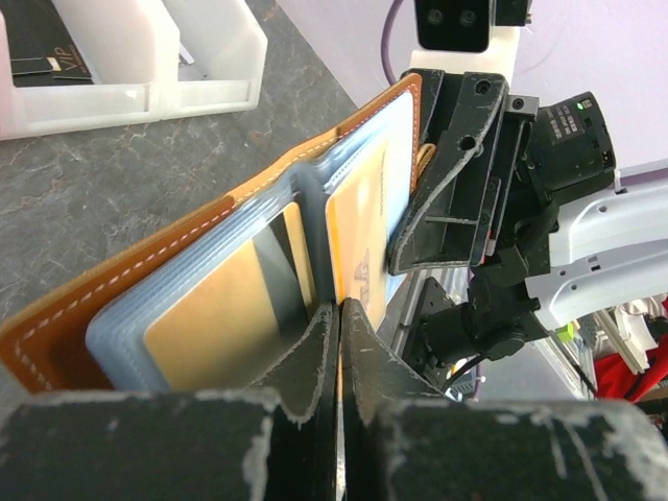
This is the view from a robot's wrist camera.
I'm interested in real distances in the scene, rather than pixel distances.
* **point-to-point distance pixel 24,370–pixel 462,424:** 78 mm
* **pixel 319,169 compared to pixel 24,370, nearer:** pixel 24,370
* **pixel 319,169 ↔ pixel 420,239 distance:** 97 mm
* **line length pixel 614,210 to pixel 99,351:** 370 mm
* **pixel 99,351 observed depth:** 81 mm
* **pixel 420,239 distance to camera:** 210 mm
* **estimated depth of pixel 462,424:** 32 mm
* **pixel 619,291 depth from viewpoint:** 410 mm
